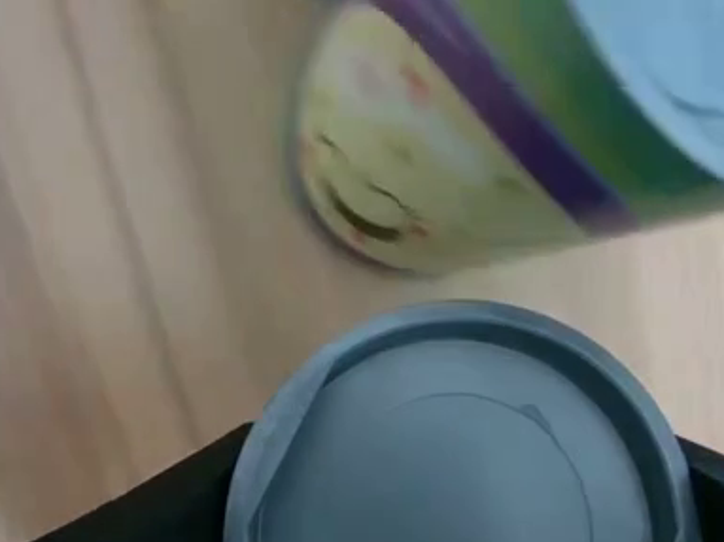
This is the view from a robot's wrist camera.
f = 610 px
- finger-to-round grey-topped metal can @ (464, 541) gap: 3.0 cm
